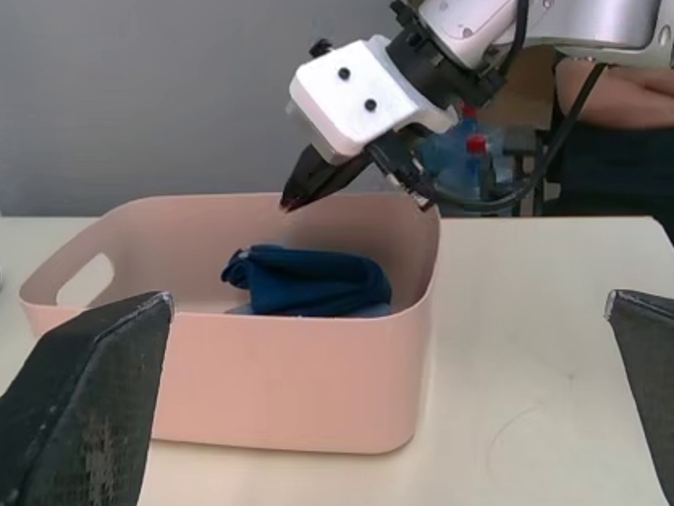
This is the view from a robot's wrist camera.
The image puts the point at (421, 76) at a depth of 33.2 cm.
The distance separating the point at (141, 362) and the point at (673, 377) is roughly 7.0 cm.
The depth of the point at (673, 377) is 8.3 cm.
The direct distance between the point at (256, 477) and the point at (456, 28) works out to 25.7 cm.
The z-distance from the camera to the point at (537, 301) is 48.4 cm.
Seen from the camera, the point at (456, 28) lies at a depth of 32.0 cm.
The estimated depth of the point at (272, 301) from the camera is 40.2 cm.
